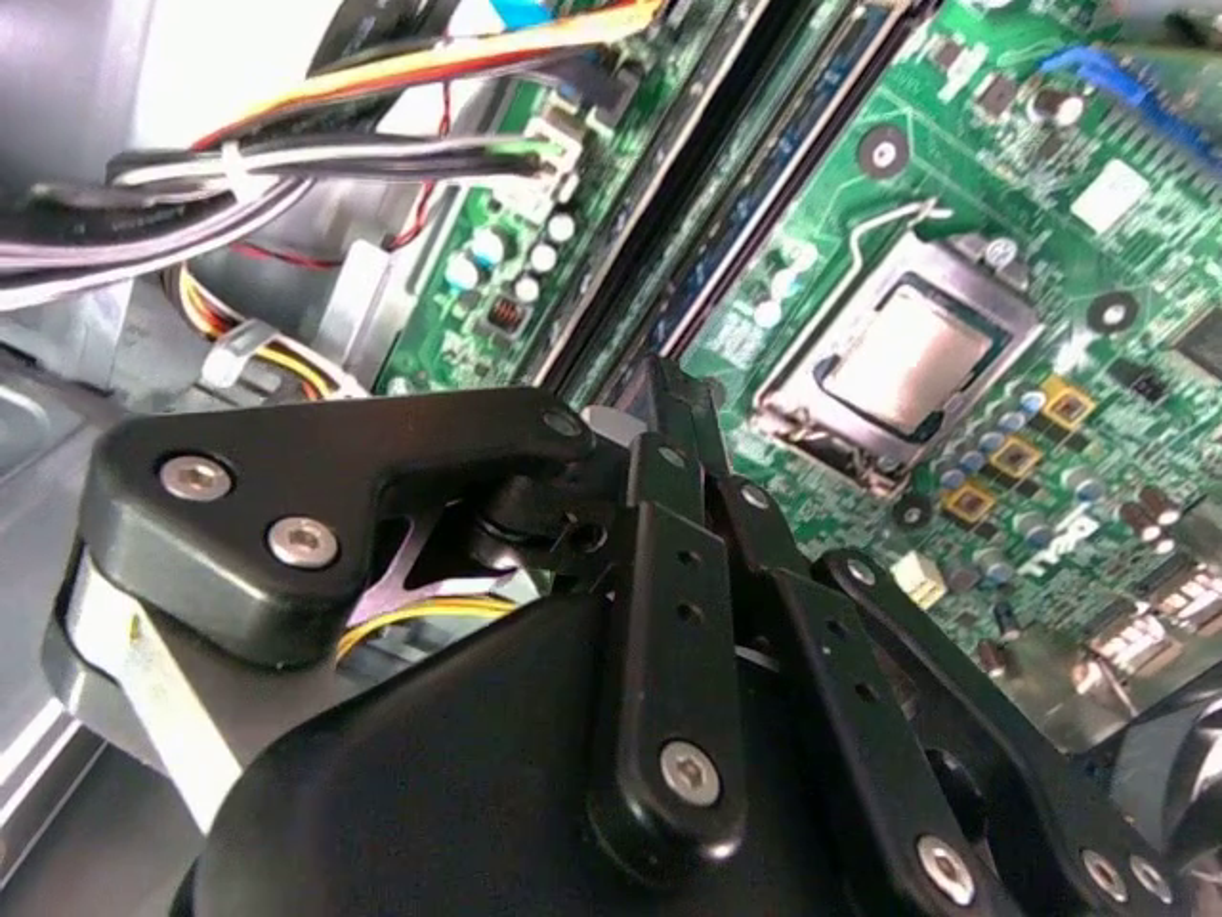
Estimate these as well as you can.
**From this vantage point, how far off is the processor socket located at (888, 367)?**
19.7 centimetres.

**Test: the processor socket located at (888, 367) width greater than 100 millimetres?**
No.

